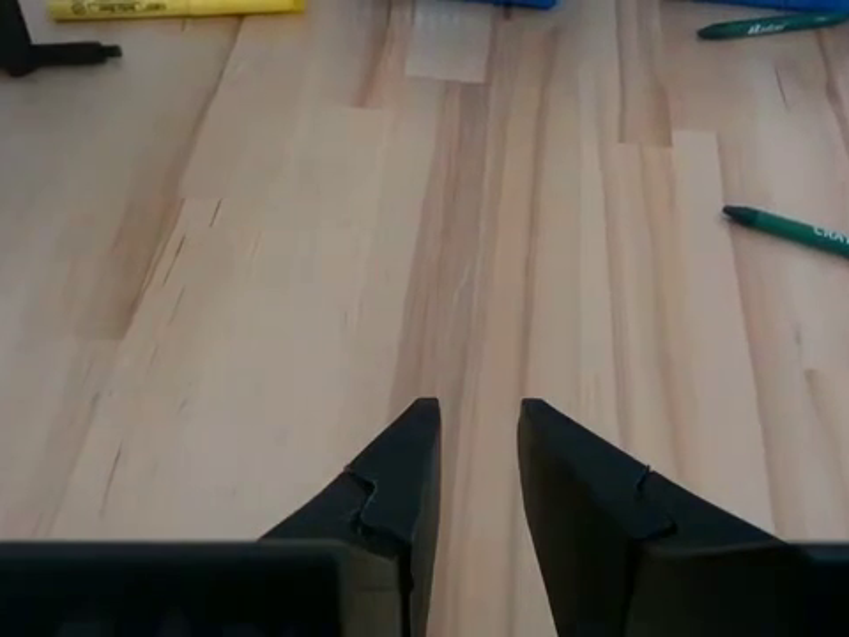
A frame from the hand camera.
Shift the hand to face the green crayon: how much over and up or down, in inches? Use a full sentence. -> The planar move that aligns the end effector with the green crayon is 6.6 in to the right and 0.0 in up.
Along the approach direction, how far must the gripper still advance to reach the green crayon, in inches? Use a full sentence. -> The green crayon lies ahead of the gripper tips, along the gripper axis, by 6.2 in.
